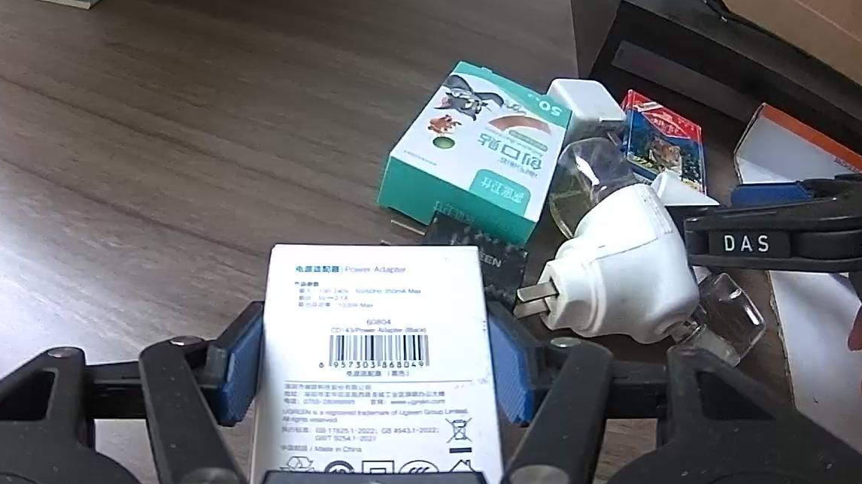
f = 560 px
In image terms, the vertical direction the white power adapter box at pixel [377, 357] must move to reach the teal-and-white carton at pixel [477, 157] is up.
Pushing the teal-and-white carton at pixel [477, 157] to the white power adapter box at pixel [377, 357] moves it, in depth from the camera, closer
